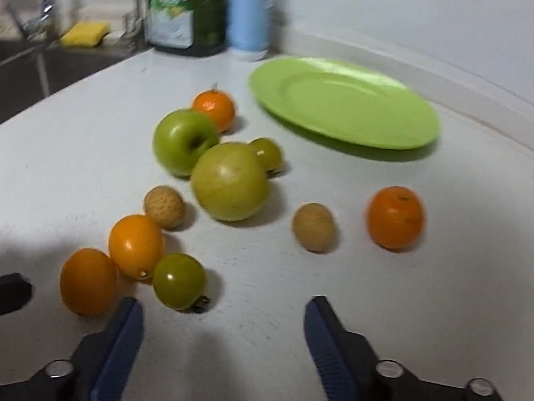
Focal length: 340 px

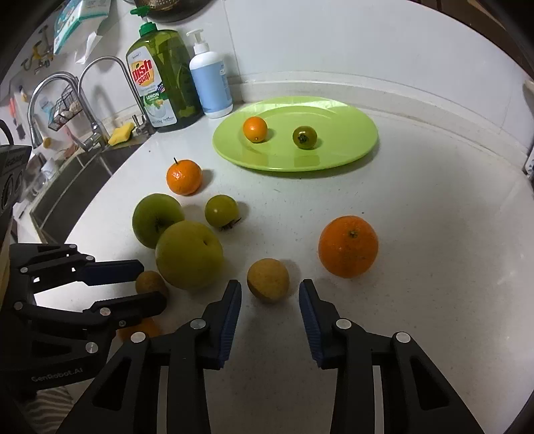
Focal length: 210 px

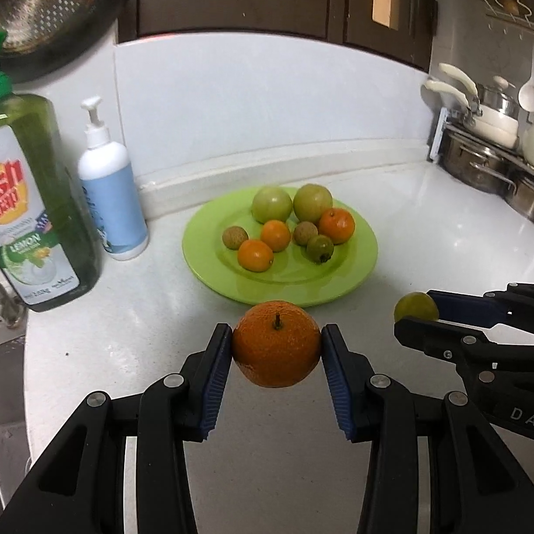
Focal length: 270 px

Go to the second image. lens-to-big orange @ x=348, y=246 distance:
120 mm
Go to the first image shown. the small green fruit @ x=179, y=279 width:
28 mm
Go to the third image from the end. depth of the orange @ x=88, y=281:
156 mm
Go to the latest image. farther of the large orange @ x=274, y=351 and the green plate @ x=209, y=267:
The green plate
